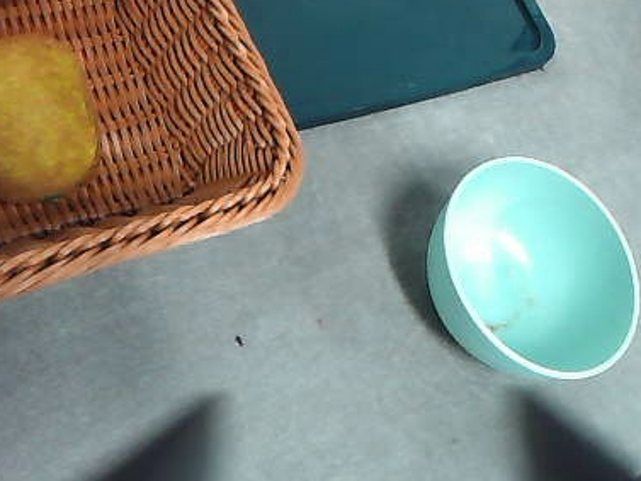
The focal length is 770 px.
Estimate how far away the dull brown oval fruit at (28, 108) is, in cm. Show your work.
Physical size: about 6.8 cm
Edges: (28, 34), (28, 201)
Apparent size = 201 - 34 = 167 px
Distance from the camera = focal length * physical size / apparent size = 770 * 6.8 / 167 = 31.4 cm
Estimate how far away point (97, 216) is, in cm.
34.9
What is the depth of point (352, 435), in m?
0.372
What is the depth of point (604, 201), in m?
0.515
